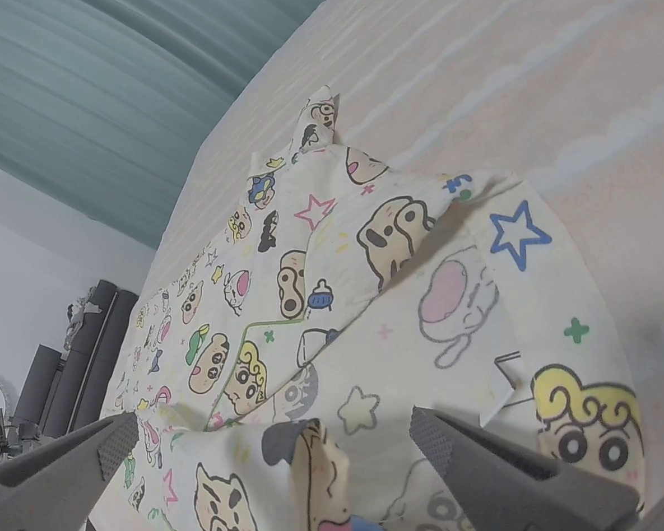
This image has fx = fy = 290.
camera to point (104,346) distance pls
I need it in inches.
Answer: 60.0 in.
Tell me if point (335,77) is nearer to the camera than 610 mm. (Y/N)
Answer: Y.
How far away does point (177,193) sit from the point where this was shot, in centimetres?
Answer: 186.3 cm.
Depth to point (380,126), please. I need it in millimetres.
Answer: 223 mm.
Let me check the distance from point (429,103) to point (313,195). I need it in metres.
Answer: 0.106 m.
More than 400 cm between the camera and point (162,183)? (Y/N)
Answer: N.
